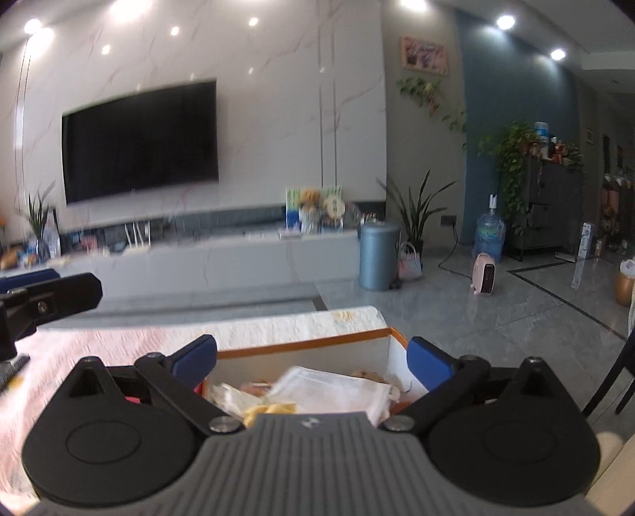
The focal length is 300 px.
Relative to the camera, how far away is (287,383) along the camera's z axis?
0.37 m

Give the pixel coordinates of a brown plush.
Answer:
[367,374]

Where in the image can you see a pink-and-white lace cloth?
(119, 337)

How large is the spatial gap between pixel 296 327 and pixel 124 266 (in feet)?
4.96

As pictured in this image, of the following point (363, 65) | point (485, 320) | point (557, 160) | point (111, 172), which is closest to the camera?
point (485, 320)

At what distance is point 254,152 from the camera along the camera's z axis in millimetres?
1818

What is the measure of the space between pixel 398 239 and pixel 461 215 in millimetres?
938

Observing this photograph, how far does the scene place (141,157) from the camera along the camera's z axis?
5.168 ft

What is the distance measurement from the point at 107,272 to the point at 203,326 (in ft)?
4.71

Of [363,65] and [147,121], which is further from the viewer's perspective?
[363,65]

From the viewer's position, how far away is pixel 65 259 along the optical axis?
1.58m

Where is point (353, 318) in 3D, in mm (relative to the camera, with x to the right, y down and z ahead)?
(96, 125, 708)

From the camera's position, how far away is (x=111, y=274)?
162.1 cm

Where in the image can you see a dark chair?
(619, 369)

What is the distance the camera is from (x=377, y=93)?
1.82 m

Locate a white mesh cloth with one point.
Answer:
[333, 391]

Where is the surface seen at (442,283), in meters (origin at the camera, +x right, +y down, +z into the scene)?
(0.852, 0.112, 1.851)

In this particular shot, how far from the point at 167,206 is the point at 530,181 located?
280.5 centimetres

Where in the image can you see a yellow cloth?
(270, 410)

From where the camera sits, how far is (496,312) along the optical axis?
1455mm

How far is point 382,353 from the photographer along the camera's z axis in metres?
0.47

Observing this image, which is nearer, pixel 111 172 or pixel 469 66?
pixel 111 172

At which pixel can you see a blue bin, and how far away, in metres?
(379, 256), 1.730 metres
